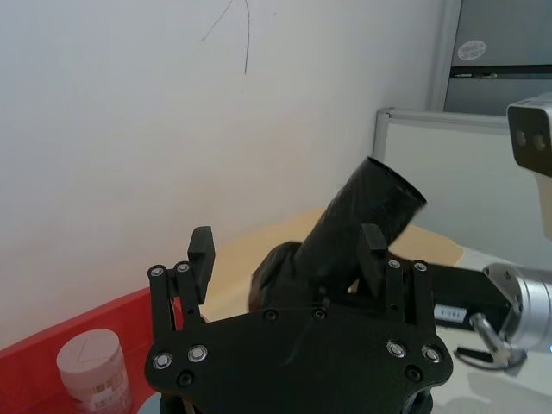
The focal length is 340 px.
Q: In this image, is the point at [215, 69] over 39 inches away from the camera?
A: no
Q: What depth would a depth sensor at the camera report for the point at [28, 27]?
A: about 11.9 inches
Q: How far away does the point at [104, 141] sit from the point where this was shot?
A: about 15.0 inches
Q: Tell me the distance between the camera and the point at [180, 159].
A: about 17.9 inches
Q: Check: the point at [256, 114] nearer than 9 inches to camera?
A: no
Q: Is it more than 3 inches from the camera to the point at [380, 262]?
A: yes
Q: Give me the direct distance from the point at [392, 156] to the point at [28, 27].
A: about 27.3 inches
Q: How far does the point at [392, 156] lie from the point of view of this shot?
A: about 30.9 inches
